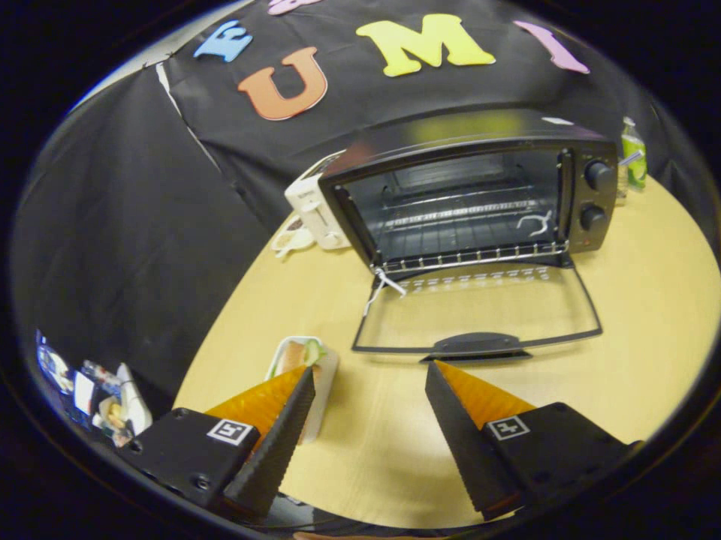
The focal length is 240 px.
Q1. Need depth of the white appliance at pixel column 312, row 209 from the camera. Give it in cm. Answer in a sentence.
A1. The depth is 39.6cm.

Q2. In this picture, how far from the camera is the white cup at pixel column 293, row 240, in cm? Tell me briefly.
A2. Around 56.3cm.

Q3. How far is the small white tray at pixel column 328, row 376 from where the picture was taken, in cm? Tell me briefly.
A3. 25.9cm, roughly.

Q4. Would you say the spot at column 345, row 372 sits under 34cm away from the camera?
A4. yes

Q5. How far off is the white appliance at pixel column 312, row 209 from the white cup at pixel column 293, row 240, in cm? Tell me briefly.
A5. Just about 18.9cm.

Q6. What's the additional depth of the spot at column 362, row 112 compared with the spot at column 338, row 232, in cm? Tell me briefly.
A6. Around 15.2cm, I think.

